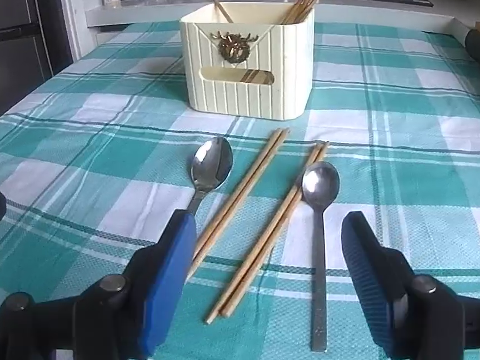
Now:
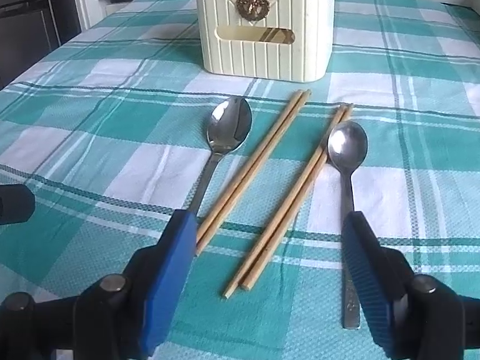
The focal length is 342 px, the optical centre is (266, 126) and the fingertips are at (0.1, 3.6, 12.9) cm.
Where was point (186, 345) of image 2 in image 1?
out of view
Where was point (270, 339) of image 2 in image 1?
out of view
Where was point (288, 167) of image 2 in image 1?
[266, 204]
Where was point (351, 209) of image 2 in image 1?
[321, 244]
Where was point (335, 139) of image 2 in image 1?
[309, 179]
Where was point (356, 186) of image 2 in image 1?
[328, 222]
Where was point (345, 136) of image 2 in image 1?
[318, 176]
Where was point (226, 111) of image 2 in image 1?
[209, 153]
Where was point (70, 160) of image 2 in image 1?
[65, 195]
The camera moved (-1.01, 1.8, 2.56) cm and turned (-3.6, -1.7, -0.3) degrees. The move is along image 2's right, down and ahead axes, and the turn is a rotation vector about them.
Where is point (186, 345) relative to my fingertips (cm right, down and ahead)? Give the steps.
Same point in image 1: out of view, so can't triangulate
Estimated depth ≈ 16.2 cm
Right of the camera ≈ -4.5 cm
Down from the camera ≈ 12.5 cm
From the fingertips = (right, down, depth) - fingertips = (-4.5, 12.5, 16.2) - (0.1, 3.6, 12.9) = (-4.6, 8.9, 3.3) cm
If I closed now, would that point be between the fingertips? no
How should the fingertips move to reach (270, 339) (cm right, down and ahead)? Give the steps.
Same point in image 1: out of view, so can't triangulate
Estimated depth ≈ 16.7 cm
Right of the camera ≈ 0.3 cm
Down from the camera ≈ 12.1 cm
From the fingertips = (right, down, depth) - fingertips = (0.3, 12.1, 16.7) - (0.1, 3.6, 12.9) = (0.2, 8.5, 3.8) cm
If I closed now, would that point be between the fingertips? no
